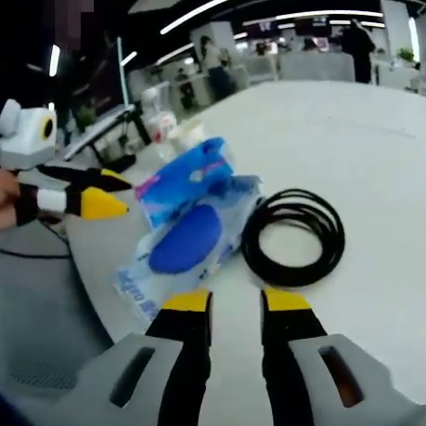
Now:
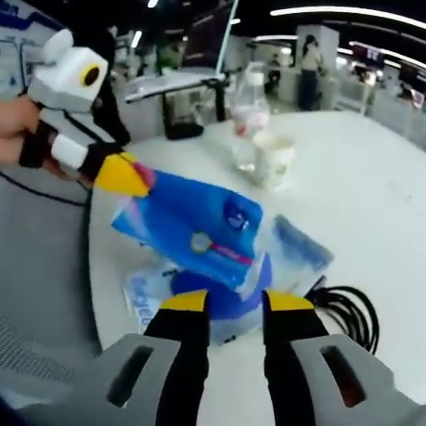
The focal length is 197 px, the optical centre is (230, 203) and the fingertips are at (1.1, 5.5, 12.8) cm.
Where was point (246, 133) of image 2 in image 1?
[162, 136]
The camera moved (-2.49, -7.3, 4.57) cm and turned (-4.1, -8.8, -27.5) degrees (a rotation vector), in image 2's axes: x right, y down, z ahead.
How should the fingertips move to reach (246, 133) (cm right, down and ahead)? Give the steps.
In image 1: (162, 136)
Lens distortion: too large to triangulate
Depth by eye ≈ 30.5 cm
Right of the camera ≈ 2.6 cm
Down from the camera ≈ -11.3 cm
Offset = (right, down, depth) − fingertips = (2.6, -11.3, 30.5) − (1.1, 5.5, 12.8) = (1.5, -16.8, 17.7) cm
Is that point where the fingertips would close? no
